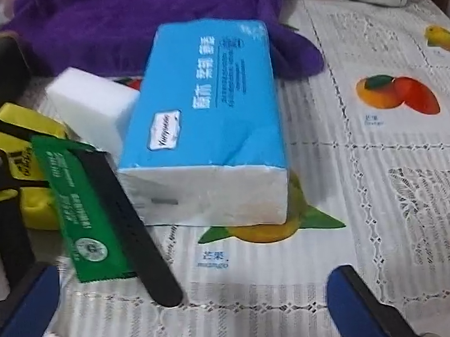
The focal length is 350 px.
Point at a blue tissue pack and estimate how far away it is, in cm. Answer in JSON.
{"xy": [205, 151], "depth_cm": 17.5}
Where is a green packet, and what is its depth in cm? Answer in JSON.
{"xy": [94, 249], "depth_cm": 18.1}
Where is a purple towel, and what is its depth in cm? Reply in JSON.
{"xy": [98, 25], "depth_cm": 40.1}
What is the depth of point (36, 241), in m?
0.21
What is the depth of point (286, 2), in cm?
39.9
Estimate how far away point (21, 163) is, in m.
0.21
